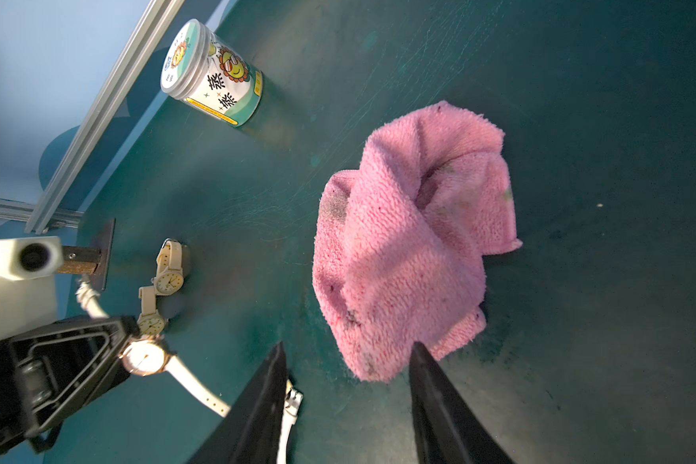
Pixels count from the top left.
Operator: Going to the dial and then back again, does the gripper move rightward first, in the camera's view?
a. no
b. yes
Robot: a
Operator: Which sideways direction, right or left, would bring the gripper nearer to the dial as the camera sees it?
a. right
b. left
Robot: b
